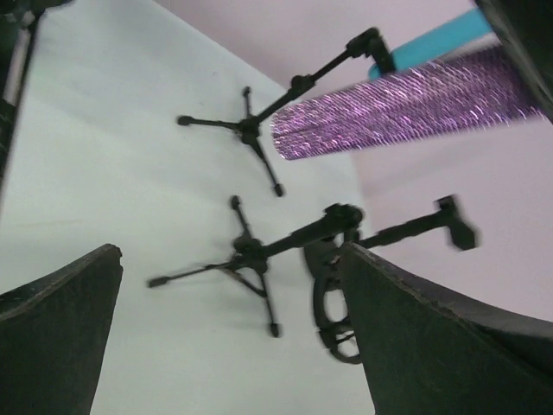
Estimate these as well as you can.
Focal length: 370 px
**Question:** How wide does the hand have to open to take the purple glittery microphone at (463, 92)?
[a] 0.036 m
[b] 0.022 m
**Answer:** a

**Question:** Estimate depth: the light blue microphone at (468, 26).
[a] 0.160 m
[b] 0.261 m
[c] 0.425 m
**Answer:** c

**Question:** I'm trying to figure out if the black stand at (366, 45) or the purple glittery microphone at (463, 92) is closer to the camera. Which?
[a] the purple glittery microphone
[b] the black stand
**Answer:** a

